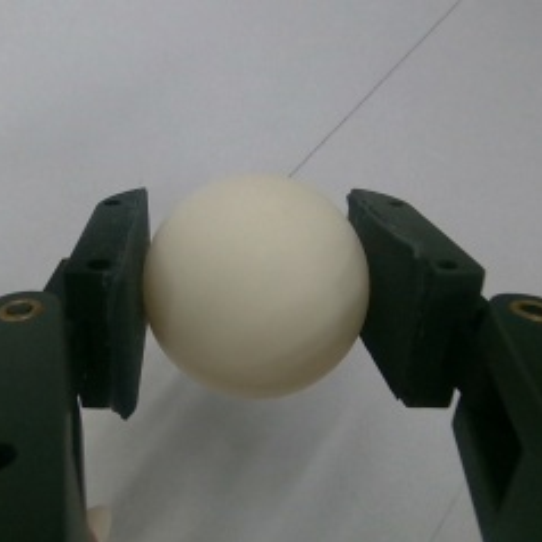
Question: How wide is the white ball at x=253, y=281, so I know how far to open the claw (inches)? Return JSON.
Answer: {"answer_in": 1.7}

